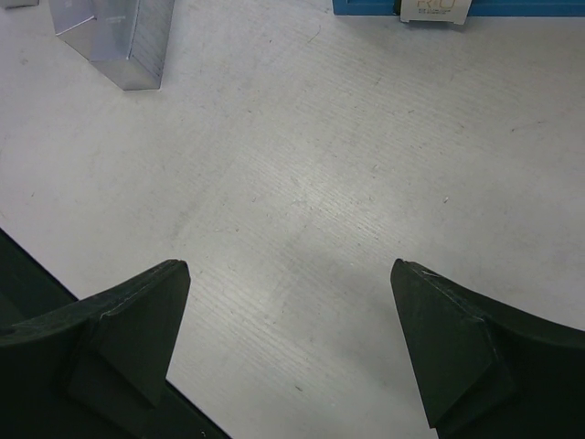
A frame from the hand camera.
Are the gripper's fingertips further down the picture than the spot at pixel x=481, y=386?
no
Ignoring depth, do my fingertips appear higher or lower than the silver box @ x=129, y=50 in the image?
lower
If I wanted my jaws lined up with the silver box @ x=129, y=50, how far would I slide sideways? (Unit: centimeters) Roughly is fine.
12 centimeters left
